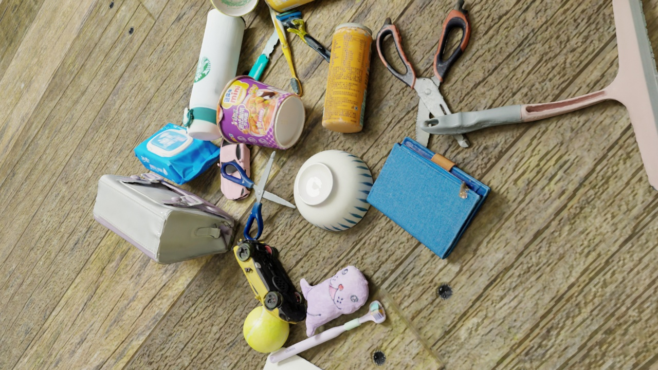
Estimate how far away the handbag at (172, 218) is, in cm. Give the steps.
Opposite edges: (98, 179), (229, 249)
Physical span parallel to the image plane ≈ 24.2 cm
Span in the image = √((229 - 98)² + (249 - 179)²) = 149 px
Focal length ≈ 470 px
Distance = focal length × physical span / span in the image = 470 × 24.2 / 149 = 76.3 cm
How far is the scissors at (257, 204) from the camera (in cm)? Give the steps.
Opposite edges: (228, 161), (258, 239)
Physical span parallel to the image plane ≈ 12.8 cm
Span in the image = √((258 - 228)² + (239 - 161)²) = 84 px
Distance = focal length × physical span / span in the image = 470 × 12.8 / 84 = 71.6 cm
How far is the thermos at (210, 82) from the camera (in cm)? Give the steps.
Opposite edges: (229, 15), (199, 139)
Physical span parallel to the image plane ≈ 21.5 cm
Span in the image = √((229 - 199)² + (139 - 15)²) = 128 px
Distance = focal length × physical span / span in the image = 470 × 21.5 / 128 = 78.9 cm
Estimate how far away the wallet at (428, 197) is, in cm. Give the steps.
Opposite edges: (383, 167), (468, 225)
Physical span parallel to the image plane ≈ 13.0 cm
Span in the image = √((468 - 383)² + (225 - 167)²) = 103 px
Distance = focal length × physical span / span in the image = 470 × 13.0 / 103 = 59.3 cm
